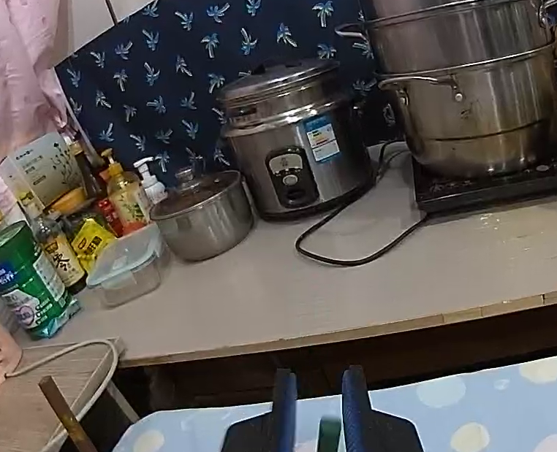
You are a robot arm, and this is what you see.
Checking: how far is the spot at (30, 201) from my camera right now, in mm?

870

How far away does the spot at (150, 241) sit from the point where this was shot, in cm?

82.2

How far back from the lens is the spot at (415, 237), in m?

0.631

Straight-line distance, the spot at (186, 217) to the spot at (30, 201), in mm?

381

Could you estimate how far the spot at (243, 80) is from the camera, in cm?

78.4

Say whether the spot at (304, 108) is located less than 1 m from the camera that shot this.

Yes.

